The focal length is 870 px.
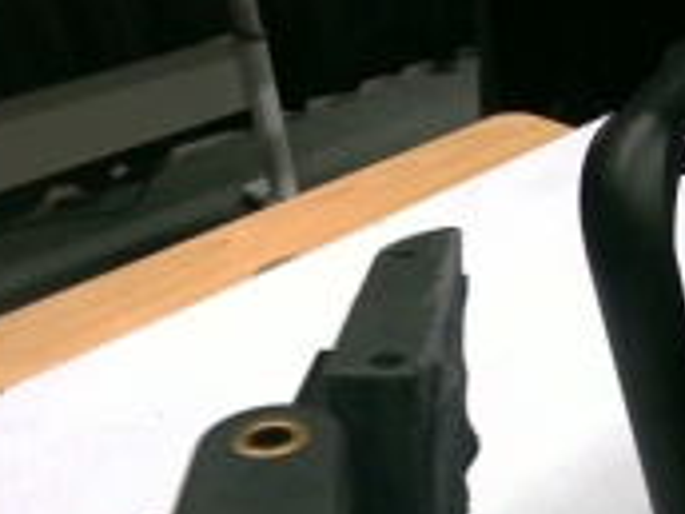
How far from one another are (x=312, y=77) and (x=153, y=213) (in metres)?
0.599

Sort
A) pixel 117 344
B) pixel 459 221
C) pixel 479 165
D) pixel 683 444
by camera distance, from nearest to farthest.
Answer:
pixel 683 444 → pixel 117 344 → pixel 459 221 → pixel 479 165

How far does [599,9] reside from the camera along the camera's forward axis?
1.425 m

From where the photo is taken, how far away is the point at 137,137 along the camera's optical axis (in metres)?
1.831

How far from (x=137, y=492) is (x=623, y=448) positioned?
0.585 feet

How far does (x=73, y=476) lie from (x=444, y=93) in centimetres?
223.7

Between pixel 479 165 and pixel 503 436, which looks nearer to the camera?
pixel 503 436

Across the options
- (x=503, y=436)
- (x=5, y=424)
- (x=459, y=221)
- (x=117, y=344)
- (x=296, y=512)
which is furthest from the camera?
(x=459, y=221)

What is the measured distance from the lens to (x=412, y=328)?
0.290 ft

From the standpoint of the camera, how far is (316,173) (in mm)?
2114

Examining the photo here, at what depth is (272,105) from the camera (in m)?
1.861

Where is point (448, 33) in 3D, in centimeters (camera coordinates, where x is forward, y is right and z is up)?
(258.0, 31.9, 64.8)

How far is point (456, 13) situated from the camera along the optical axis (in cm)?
257.4

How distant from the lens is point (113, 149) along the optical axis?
1816 mm

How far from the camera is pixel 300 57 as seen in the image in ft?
7.784

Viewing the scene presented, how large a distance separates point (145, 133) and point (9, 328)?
1.399m

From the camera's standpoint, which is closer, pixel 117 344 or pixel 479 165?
pixel 117 344

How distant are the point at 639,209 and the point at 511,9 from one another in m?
1.399

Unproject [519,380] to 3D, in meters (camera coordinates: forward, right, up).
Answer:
(0.347, 0.073, -0.051)

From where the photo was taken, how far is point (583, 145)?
21.06 inches

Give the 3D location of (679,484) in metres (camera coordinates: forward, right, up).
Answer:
(0.110, 0.046, -0.031)

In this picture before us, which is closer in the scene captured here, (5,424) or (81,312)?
(5,424)

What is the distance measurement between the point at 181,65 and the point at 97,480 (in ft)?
5.115
